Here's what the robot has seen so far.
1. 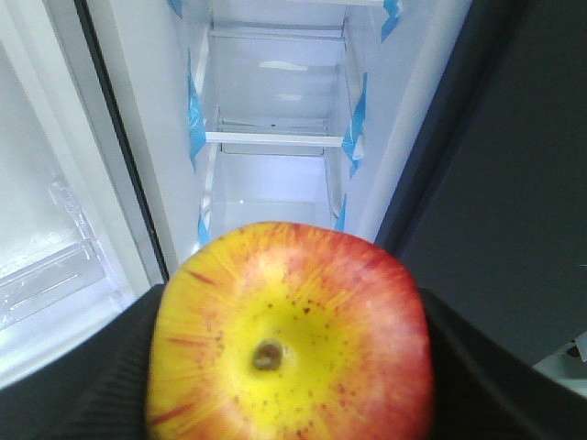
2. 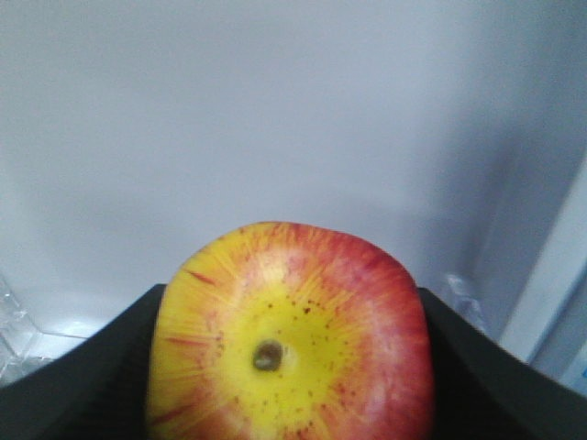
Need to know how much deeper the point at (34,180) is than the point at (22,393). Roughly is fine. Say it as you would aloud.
Seventeen centimetres
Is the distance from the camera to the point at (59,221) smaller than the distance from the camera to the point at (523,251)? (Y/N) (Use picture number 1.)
Y
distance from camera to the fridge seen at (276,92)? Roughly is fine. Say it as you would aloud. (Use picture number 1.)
One hundred twelve centimetres
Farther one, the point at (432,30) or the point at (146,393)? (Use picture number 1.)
The point at (432,30)
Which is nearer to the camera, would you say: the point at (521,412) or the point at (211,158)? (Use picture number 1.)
The point at (521,412)
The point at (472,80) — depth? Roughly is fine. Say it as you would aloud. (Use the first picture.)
Forty-nine centimetres
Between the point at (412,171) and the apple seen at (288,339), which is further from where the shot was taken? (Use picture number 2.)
The point at (412,171)
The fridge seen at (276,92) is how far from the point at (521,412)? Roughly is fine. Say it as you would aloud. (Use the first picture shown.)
One hundred ten centimetres
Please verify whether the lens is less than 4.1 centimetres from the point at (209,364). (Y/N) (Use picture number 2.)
N
